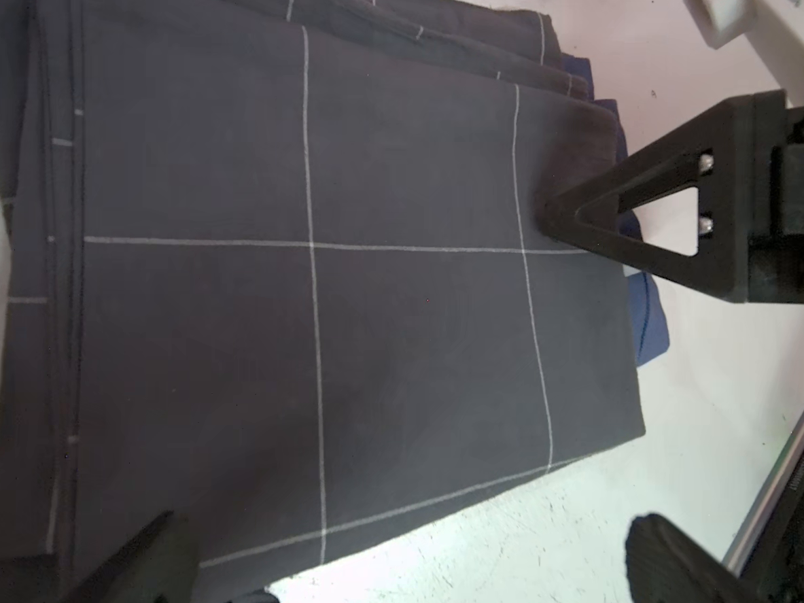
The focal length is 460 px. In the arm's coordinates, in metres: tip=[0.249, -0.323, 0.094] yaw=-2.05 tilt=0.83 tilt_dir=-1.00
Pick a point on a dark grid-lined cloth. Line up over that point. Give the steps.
Dark grid-lined cloth: pixel (309, 347)
Where the gripper would land: (316, 489)
Gap right in the picture ≈ -0.004 m
Gap up in the picture ≈ 0.043 m
Picture right, in the arm's axes = (cos(yaw), sin(yaw)) = (cos(-2.05), sin(-2.05)) = (-0.461, -0.887)
Picture up, in the arm's axes = (-sin(yaw), cos(yaw)) = (0.887, -0.461)
Move = gap right · picture right + gap up · picture up = -0.004 · (-0.461, -0.887) + 0.043 · (0.887, -0.461) = (0.040, -0.016) m
Target = tip + move = (0.249, -0.323) + (0.040, -0.016) = (0.289, -0.339) m
Distance to move = √(0.040² + (-0.016)²) = 0.043 m
Lined up before moving (within 0.02 m)? 0.043 ≥ 0.02, so no
